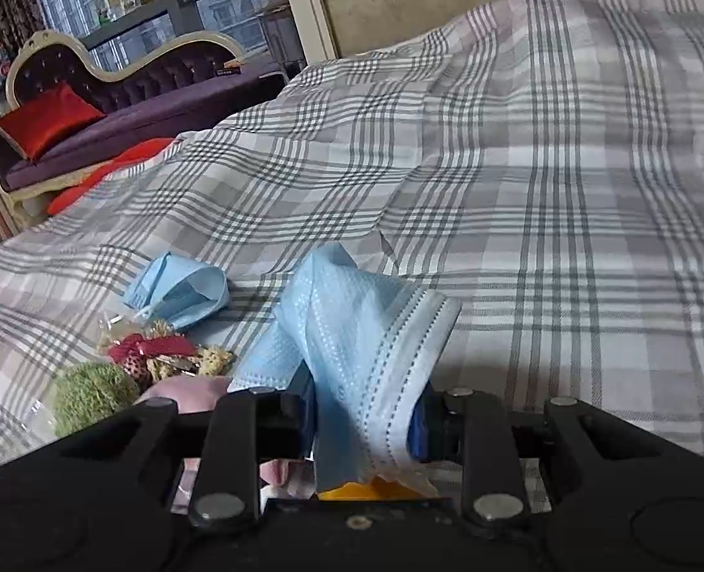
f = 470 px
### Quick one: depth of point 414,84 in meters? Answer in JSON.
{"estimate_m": 0.479}

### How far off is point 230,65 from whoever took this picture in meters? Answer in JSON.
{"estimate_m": 1.505}

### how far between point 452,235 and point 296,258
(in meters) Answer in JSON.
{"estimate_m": 0.120}

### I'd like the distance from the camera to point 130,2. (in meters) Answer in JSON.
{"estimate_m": 1.796}

